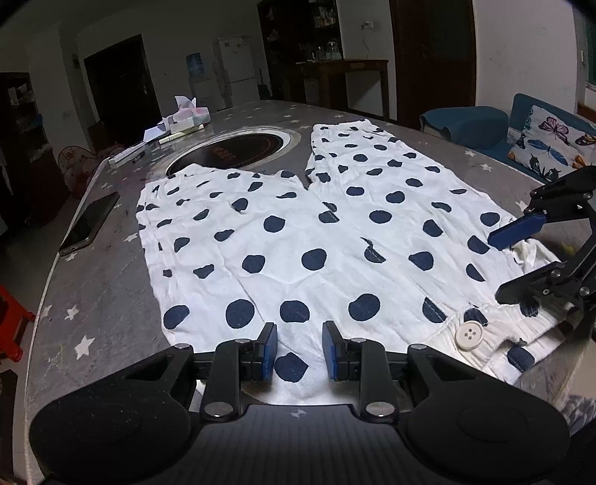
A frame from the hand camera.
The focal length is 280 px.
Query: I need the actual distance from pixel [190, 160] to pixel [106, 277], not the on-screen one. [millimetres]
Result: 342
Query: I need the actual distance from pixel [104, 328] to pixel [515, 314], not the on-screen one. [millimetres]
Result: 328
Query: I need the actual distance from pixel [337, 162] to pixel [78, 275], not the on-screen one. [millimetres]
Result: 381
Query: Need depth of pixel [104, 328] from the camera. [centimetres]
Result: 19.9
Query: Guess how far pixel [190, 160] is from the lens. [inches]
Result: 20.2
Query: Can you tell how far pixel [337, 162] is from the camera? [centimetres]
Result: 36.5
